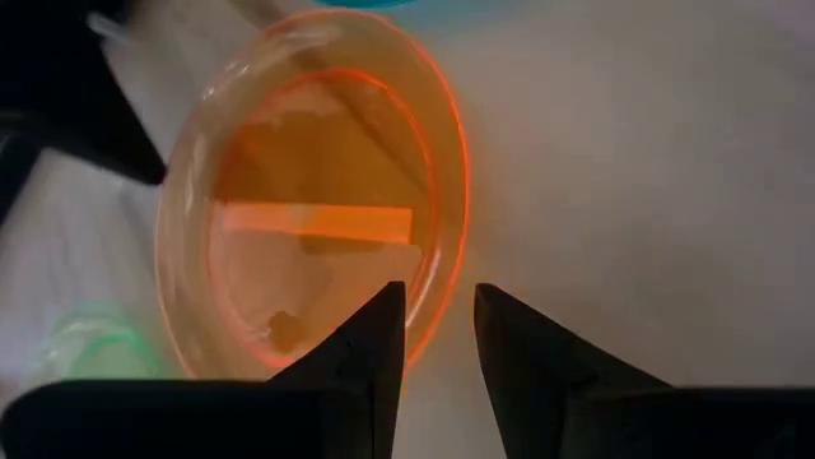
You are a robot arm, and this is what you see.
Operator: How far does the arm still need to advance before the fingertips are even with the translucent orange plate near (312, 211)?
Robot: ~6.0 centimeters
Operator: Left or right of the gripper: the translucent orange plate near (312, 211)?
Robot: left
